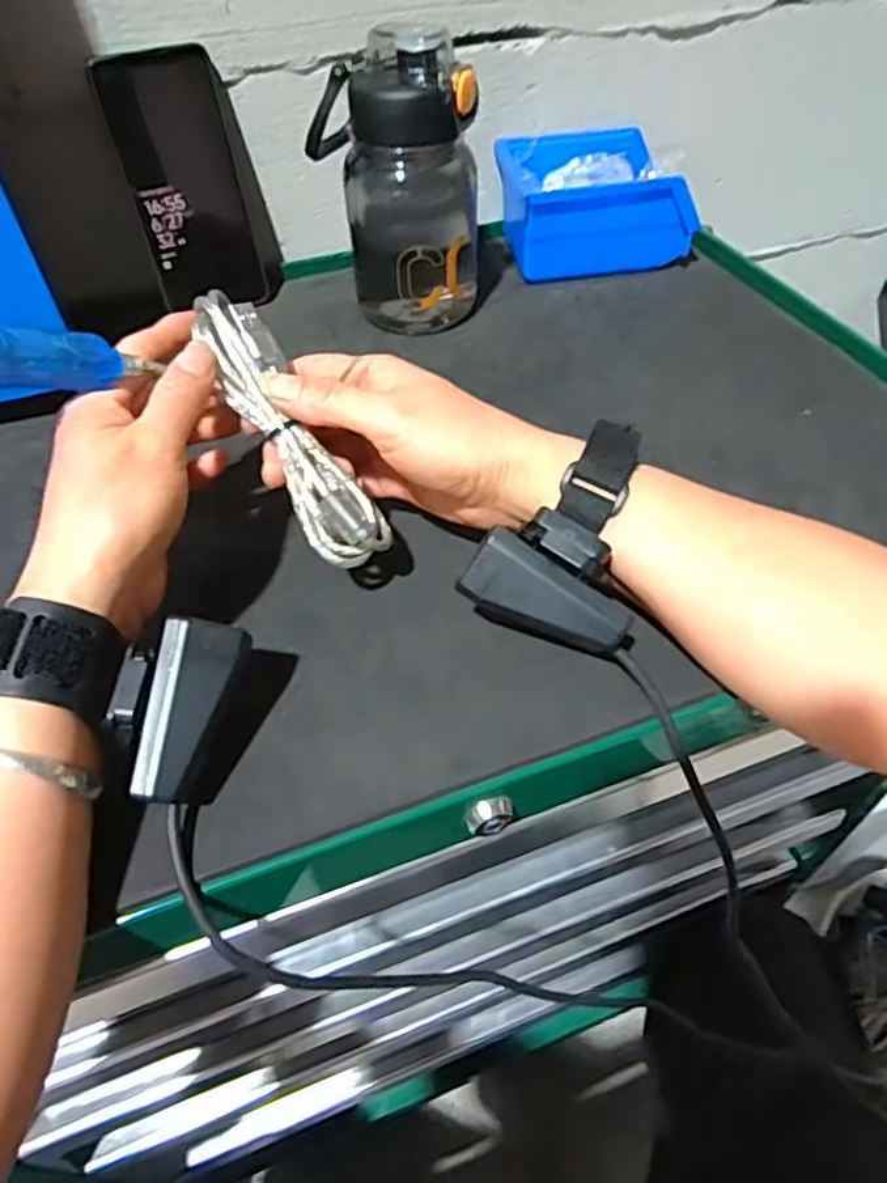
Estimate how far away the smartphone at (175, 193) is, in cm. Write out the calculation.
Opposite edges: (150, 48), (237, 300)
Real size across the view ≈ 18.4 cm
Size in the image = √((237 - 150)² + (300 - 48)²) = 267 px
Focal length ≈ 740 px
Distance from the camera = focal length · real size / size in the image = 740 · 18.4 / 267 = 51.0 cm
